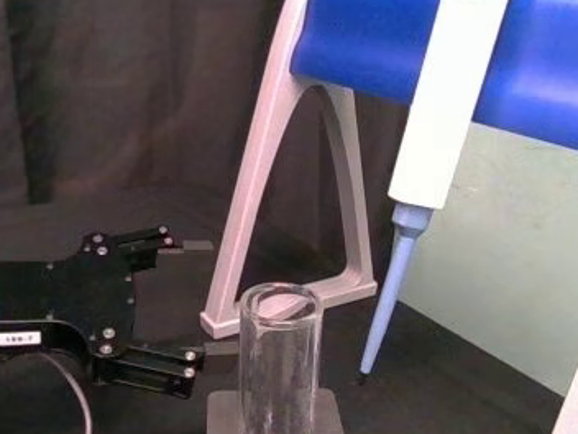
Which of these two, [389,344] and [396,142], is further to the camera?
[396,142]

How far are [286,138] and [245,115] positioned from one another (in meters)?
0.069

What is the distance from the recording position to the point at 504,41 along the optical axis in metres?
0.326

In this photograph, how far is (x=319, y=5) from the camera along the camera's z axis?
44.4cm

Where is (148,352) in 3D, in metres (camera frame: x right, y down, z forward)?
(-0.071, 0.069, 0.325)

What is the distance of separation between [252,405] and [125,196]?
68.0 cm

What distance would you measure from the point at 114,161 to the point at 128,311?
497mm

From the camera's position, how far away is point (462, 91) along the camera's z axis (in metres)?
0.317

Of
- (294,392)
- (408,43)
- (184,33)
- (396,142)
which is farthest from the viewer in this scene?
(396,142)

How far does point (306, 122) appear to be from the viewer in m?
0.874

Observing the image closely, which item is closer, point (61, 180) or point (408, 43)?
point (408, 43)

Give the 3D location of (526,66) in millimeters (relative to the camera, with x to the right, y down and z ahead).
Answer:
(112, -72, 317)

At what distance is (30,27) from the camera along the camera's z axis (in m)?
0.675

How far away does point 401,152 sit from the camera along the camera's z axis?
0.334m

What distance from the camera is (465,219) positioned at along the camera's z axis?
89.7cm

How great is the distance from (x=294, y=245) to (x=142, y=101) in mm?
270

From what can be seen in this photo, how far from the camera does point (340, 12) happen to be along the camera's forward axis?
1.400 ft

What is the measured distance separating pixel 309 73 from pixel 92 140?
1.330 ft

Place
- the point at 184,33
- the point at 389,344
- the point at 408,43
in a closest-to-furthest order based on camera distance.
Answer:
the point at 408,43 < the point at 389,344 < the point at 184,33

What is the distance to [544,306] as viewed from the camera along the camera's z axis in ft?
2.740

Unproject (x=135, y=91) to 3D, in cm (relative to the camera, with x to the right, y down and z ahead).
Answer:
(-18.7, -15.3, 77.0)

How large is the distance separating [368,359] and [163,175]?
0.531 metres

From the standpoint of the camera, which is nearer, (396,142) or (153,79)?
(153,79)
